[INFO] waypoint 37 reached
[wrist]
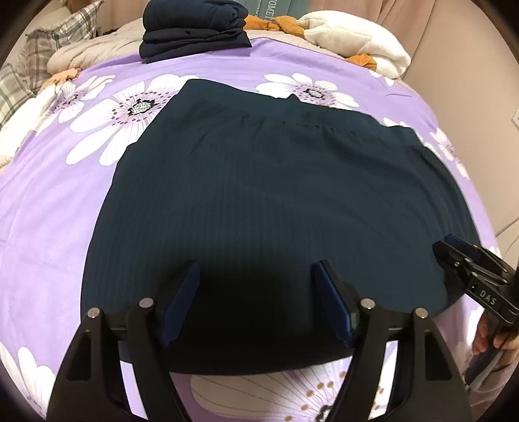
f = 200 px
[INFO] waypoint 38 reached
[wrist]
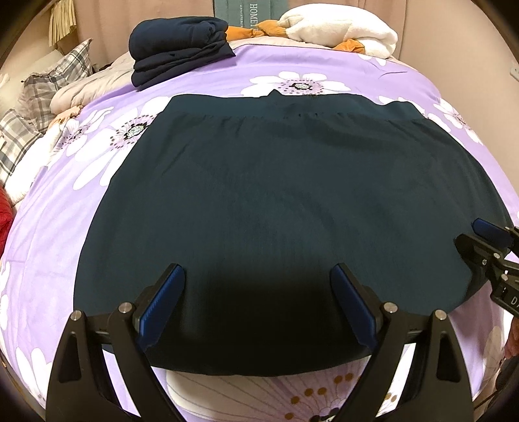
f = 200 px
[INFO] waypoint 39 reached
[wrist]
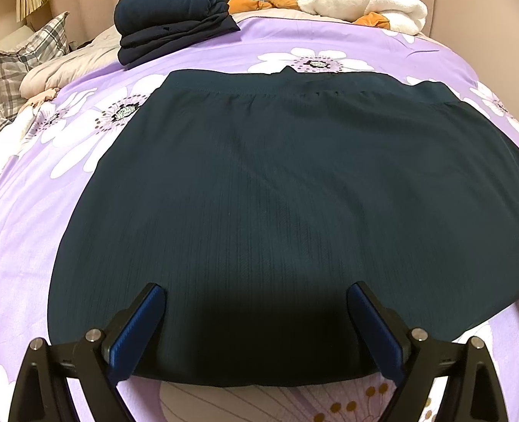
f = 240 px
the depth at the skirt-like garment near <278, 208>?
about 13.8 centimetres

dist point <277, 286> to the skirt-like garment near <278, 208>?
about 4.7 centimetres

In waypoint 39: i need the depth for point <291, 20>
about 44.7 centimetres

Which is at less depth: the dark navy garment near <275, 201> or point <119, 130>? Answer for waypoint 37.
the dark navy garment near <275, 201>

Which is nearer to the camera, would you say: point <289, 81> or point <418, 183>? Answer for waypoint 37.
point <418, 183>

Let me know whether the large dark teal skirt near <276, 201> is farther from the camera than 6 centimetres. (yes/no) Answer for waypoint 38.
yes

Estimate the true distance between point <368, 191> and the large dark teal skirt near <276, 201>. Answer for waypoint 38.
about 7.9 centimetres

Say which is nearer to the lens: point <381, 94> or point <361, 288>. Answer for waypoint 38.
point <361, 288>

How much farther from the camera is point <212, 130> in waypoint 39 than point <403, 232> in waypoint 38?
6.5 centimetres

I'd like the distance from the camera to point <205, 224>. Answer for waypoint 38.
about 13.7 centimetres

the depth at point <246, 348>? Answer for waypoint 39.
about 9.5 centimetres

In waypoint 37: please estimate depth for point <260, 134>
about 20.1 centimetres

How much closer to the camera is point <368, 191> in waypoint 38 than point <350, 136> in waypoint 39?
3.0 centimetres

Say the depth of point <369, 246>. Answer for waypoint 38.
about 12.1 centimetres

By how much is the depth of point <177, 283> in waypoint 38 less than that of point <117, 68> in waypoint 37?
23.1 centimetres

